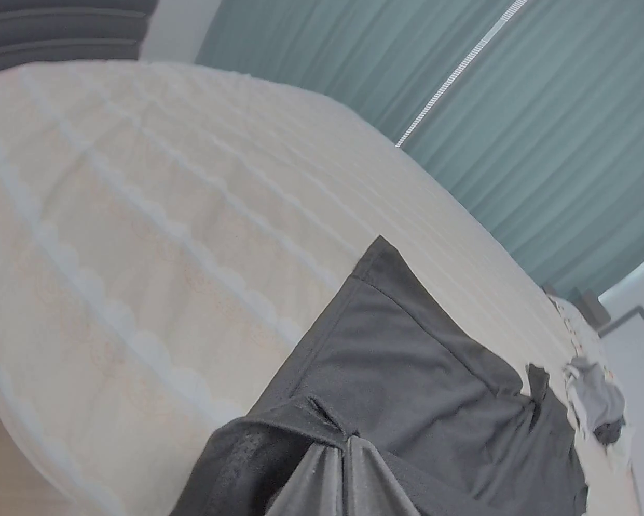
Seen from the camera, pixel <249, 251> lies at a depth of 8.8 inches.
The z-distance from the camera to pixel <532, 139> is 47.2 inches.
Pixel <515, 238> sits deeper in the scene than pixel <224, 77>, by 34.6 inches.
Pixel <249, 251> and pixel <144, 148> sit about 6.5 inches from each other.
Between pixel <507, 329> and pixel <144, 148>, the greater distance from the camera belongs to pixel <507, 329>.
